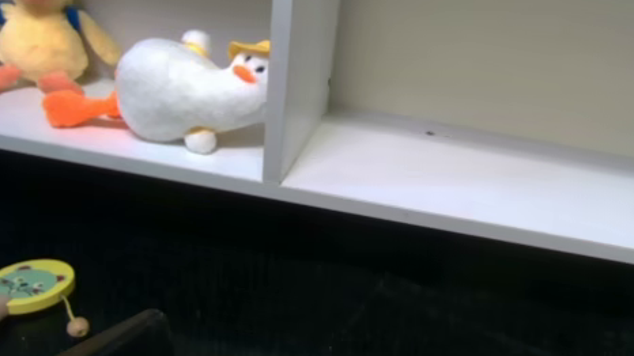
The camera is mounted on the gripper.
What's the remaining forward stroke to the rattle drum at pixel (19, 291)? Tell me briefly.
I'd say 143 millimeters.
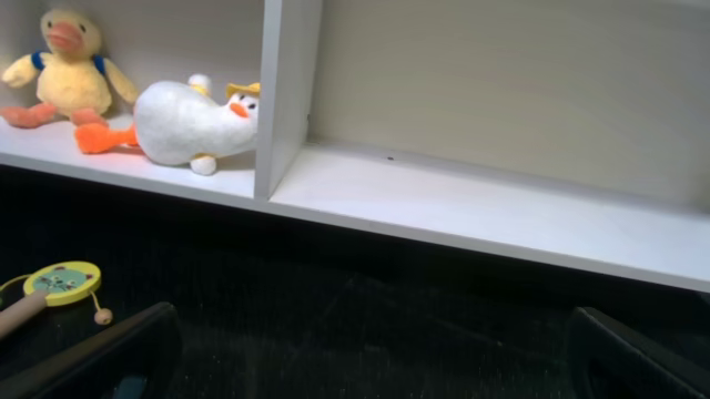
What's the remaining forward stroke to the rattle at pixel (56, 287)? Tell me briefly.
I'd say 143 millimeters.
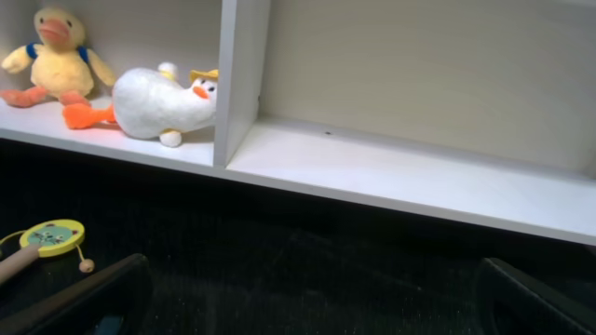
What's the remaining forward stroke to the white divider at pixel (237, 84)? Tell me briefly.
I'd say 225 millimeters.
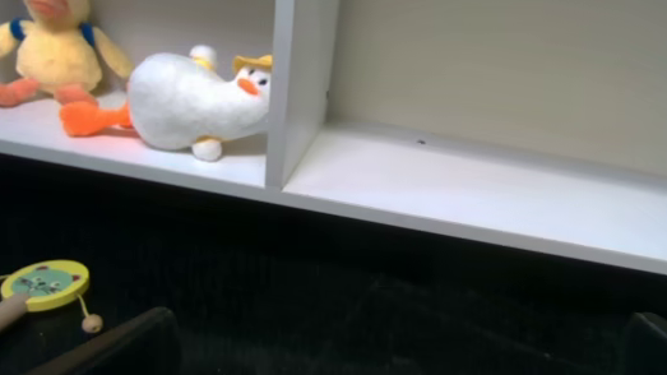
What's the remaining forward stroke to the yellow duck plush at pixel (49, 36)? Tell me briefly.
I'd say 319 millimeters.
